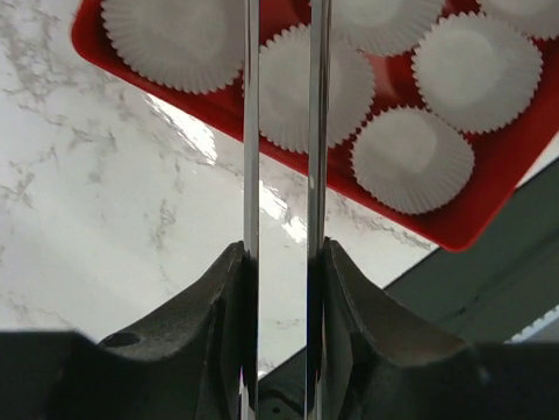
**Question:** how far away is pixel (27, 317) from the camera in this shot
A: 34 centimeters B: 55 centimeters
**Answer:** A: 34 centimeters

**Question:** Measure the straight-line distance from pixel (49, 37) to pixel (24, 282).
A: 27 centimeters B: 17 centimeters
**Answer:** B: 17 centimeters

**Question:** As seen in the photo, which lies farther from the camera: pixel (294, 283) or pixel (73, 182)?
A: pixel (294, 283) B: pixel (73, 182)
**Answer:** A: pixel (294, 283)

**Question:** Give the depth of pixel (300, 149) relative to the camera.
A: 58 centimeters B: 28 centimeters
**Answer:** B: 28 centimeters

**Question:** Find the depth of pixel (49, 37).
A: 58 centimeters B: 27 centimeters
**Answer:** B: 27 centimeters

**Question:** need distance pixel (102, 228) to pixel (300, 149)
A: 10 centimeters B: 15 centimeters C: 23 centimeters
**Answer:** B: 15 centimeters

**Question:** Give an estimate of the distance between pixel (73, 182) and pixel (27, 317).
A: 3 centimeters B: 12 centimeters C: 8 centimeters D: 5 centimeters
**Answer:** B: 12 centimeters

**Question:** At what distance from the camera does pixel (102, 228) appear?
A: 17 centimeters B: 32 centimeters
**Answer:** B: 32 centimeters

